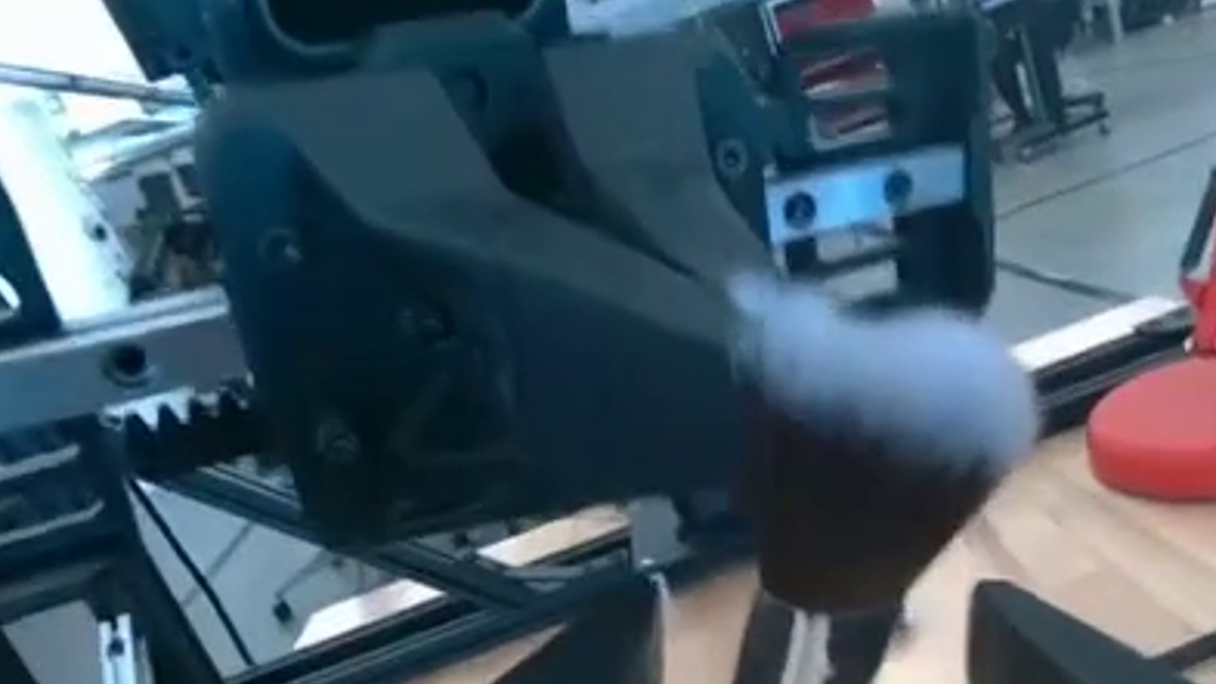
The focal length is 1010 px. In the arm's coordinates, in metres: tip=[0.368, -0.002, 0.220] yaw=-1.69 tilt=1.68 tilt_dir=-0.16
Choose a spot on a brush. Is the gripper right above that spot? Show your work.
Brush: at (871, 431)
Spot straight below the gripper: (809, 652)
Offset right in the image ≈ 0.012 m
Offset up in the image ≈ -0.012 m, after correcting for the viewing angle (in raw pixels, the point is above the landing spot)
Image right, in the arm's axes = (cos(yaw), sin(yaw)) = (cos(-1.69), sin(-1.69)) = (-0.119, -0.993)
Image up, in the arm's axes = (-sin(yaw), cos(yaw)) = (0.993, -0.119)
Move = offset right × image right + offset up × image up = 0.012 × (-0.119, -0.993) + (-0.012) × (0.993, -0.119) = (-0.013, -0.010) m
Target = tip + move = (0.368, -0.002) + (-0.013, -0.010) = (0.355, -0.012) m
Distance to move = √((-0.013)² + (-0.010)²) = 0.016 m
Lined up (within 0.02 m)? 0.016 < 0.02, so yes
